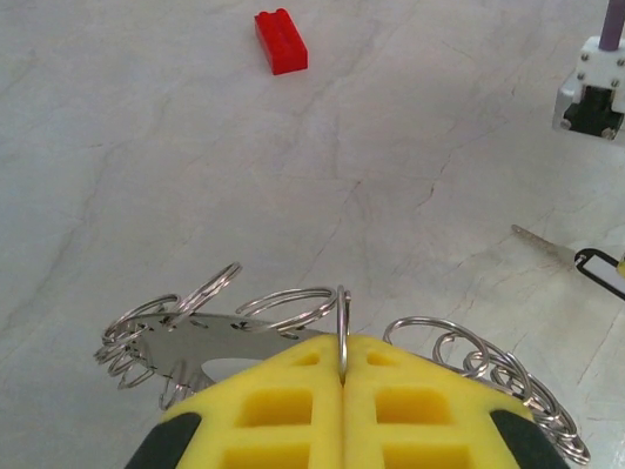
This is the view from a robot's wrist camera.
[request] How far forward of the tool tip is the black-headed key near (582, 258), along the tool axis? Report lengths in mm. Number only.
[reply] 186
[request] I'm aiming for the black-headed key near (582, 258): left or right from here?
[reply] right
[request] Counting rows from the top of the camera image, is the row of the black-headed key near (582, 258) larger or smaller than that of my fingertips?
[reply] smaller
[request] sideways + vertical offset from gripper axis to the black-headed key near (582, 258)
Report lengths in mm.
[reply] 161 right, 103 down
